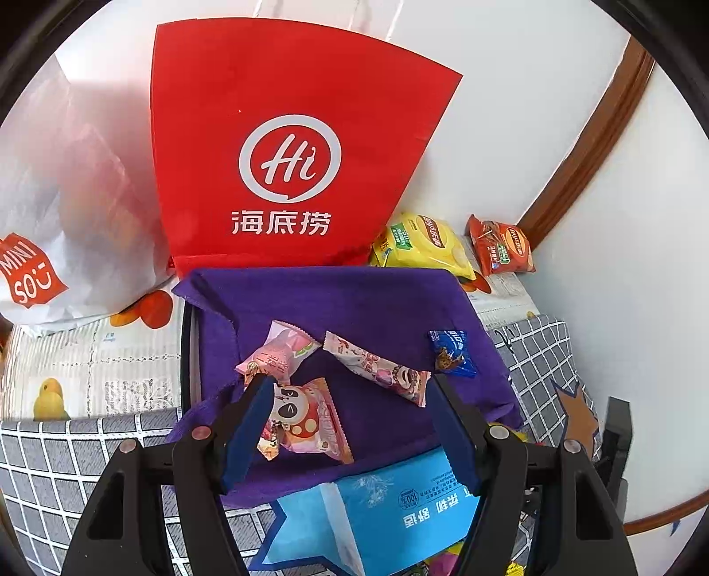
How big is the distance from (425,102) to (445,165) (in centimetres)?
22.4

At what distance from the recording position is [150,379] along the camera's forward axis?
20.1 cm

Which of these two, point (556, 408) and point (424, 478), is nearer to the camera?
point (424, 478)

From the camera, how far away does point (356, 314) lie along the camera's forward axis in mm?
309

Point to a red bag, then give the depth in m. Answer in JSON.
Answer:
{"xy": [283, 160], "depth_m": 0.189}

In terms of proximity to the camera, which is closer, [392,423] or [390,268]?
[392,423]

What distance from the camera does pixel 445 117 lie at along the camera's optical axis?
0.939 ft

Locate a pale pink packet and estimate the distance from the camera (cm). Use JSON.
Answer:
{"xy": [277, 356], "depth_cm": 23.3}

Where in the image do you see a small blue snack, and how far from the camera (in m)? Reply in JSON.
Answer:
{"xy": [451, 352], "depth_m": 0.298}

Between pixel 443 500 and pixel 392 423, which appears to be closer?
pixel 443 500

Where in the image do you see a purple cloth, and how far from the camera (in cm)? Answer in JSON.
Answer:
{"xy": [354, 305], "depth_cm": 31.5}

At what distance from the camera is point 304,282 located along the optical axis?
294mm

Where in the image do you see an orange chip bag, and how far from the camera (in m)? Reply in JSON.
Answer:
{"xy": [503, 250], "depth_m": 0.457}

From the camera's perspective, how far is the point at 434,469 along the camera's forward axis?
0.173 meters

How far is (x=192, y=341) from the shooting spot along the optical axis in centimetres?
22.2

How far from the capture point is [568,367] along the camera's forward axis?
38.4 cm

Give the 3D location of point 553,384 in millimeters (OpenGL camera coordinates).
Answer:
(335, -126, -343)

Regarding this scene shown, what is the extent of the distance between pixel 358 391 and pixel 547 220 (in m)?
0.583

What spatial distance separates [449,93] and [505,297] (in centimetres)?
38.3

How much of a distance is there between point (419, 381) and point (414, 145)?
0.226 meters

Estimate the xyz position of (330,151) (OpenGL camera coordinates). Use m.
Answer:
(-0.015, 0.126, -0.193)

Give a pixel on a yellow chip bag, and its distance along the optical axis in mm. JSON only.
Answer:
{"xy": [421, 244], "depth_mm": 367}

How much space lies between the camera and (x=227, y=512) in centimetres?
15.7
